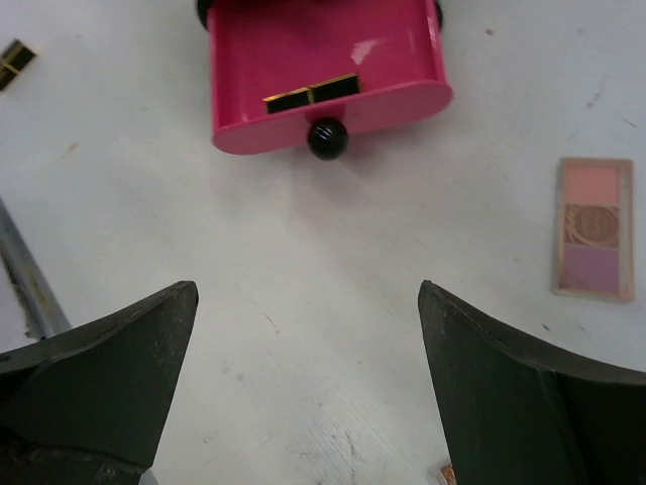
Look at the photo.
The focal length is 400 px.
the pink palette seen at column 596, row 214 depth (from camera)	11.1 in.
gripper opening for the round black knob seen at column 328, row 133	1.1 in.
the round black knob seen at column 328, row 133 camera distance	10.8 in.
